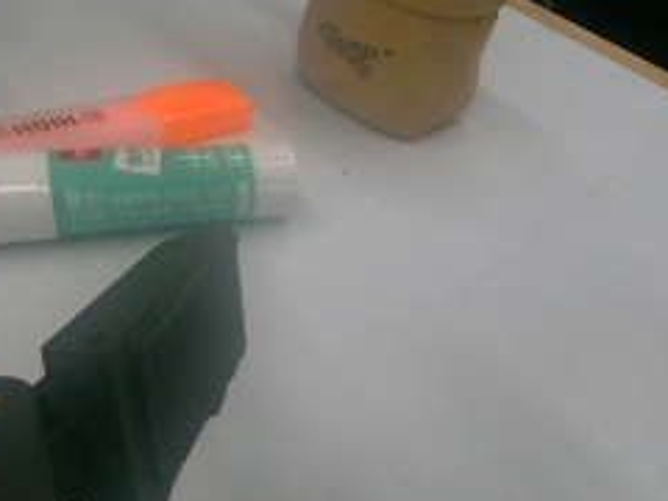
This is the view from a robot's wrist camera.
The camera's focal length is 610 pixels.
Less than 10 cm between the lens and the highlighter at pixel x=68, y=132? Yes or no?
no
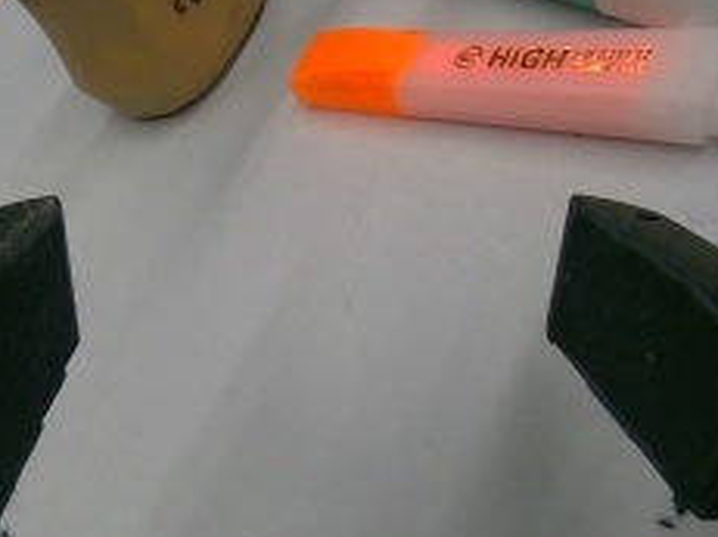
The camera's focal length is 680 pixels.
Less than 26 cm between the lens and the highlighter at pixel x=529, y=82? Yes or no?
yes
